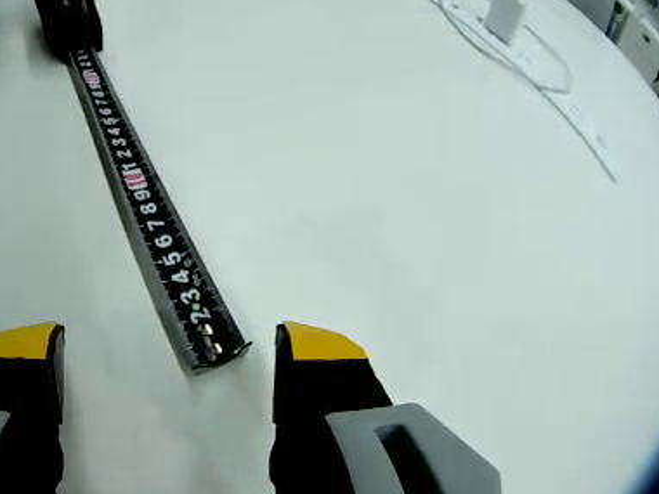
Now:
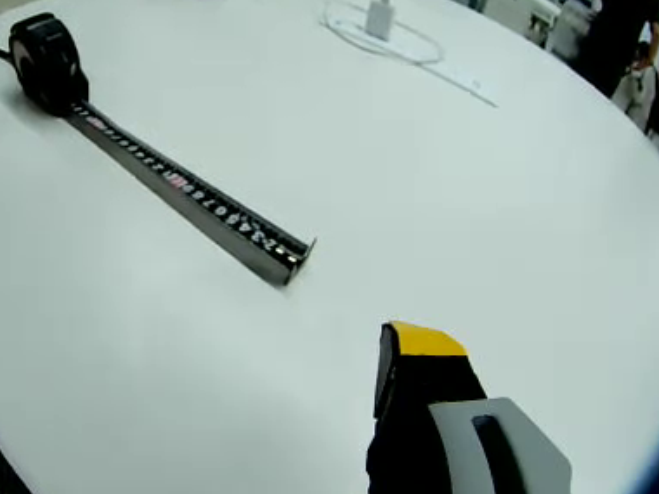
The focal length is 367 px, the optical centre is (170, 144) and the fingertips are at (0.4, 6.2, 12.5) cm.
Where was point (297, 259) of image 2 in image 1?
[224, 351]
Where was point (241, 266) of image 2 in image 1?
[160, 323]
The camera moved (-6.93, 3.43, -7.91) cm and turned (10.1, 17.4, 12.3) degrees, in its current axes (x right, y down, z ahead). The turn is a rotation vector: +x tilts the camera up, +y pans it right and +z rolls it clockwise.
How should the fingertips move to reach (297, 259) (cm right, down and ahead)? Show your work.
Same point in image 1: (224, 351)
Lens distortion: noticeable, but triangulation still works here
Without the rotation = (224, 351) rotated by (-10.1, -17.4, -12.3) degrees = (167, 435)
Shift in y = 435 - 259 = 176 px
Pixels from centre = 435 - 144 = 291 px
Depth = (focal length · move down - pixels from centre · move ahead) / shift = (367 · 3.43 - 291 · (-7.91)) / 176 = (1258.81 - (-2301.81)) / 176 = 3560.62 / 176 = 20.2 cm
Right of the camera ≈ 7.5 cm
Down from the camera ≈ 6.8 cm
From the fingertips = (right, down, depth) - fingertips = (7.5, 6.8, 20.2) - (0.4, 6.2, 12.5) = (7.1, 0.6, 7.7) cm
Would closing now pinch that exact spot? no
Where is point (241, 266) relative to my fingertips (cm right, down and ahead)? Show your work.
Same point in image 1: (160, 323)
Lens distortion: noticeable, but triangulation still works here
Without the rotation = (160, 323) rotated by (-10.1, -17.4, -12.3) degrees = (90, 432)
Shift in y = 432 - 266 = 166 px
Pixels from centre = 432 - 144 = 288 px
Depth = (focal length · move down - pixels from centre · move ahead) / shift = (367 · 3.43 - 288 · (-7.91)) / 166 = (1258.81 - (-2278.08)) / 166 = 3536.89 / 166 = 21.3 cm
Right of the camera ≈ 4.4 cm
Down from the camera ≈ 7.4 cm
From the fingertips = (right, down, depth) - fingertips = (4.4, 7.4, 21.3) - (0.4, 6.2, 12.5) = (4.0, 1.2, 8.8) cm
Would closing now pinch that exact spot? no
